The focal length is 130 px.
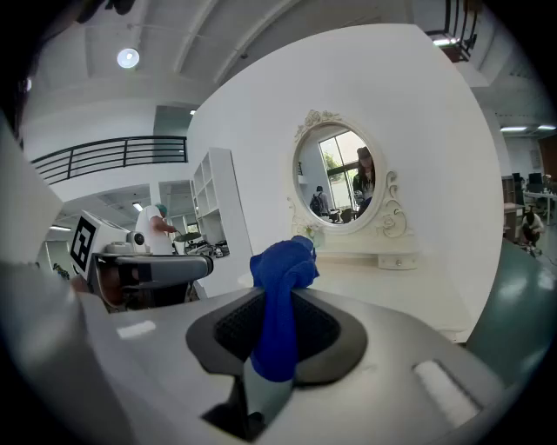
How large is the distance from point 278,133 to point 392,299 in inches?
43.36

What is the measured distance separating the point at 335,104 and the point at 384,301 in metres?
0.902

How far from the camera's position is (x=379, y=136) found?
17.62 inches

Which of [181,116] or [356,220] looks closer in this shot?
[356,220]

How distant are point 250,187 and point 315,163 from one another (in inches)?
26.77

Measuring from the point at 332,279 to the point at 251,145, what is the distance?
3.851 ft

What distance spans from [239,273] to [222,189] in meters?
0.878

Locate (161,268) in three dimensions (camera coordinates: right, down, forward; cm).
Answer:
(-11.2, 4.5, 9.7)

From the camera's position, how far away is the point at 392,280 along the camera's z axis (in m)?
0.385

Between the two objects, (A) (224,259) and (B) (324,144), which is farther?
(A) (224,259)

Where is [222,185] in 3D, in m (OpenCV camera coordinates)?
(-0.568, -0.361, 1.240)

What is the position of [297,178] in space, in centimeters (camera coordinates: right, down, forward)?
(11.9, -27.6, 81.9)

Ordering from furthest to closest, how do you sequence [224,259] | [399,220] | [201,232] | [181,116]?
[181,116]
[201,232]
[224,259]
[399,220]

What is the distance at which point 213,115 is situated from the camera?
148.7cm

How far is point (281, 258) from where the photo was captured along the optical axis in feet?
0.364

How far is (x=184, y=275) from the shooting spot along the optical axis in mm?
111

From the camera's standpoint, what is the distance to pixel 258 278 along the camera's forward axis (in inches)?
4.31

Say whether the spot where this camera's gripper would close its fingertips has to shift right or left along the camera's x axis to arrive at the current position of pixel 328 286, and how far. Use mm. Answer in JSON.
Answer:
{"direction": "right", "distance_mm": 214}

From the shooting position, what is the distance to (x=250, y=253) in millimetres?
1396

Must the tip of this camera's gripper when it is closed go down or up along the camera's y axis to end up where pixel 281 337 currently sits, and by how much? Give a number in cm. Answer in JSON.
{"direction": "down", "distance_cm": 4.3}

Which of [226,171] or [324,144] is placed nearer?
[324,144]

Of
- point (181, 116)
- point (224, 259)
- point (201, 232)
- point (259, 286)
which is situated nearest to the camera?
point (259, 286)

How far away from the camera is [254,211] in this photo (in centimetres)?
123.8

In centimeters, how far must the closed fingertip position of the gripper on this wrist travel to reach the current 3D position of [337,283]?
50.9

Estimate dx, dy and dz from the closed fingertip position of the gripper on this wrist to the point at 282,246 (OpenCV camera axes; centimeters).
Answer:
(1.0, -3.0, 1.3)

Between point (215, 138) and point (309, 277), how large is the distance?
2.050 meters

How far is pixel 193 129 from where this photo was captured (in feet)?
7.145
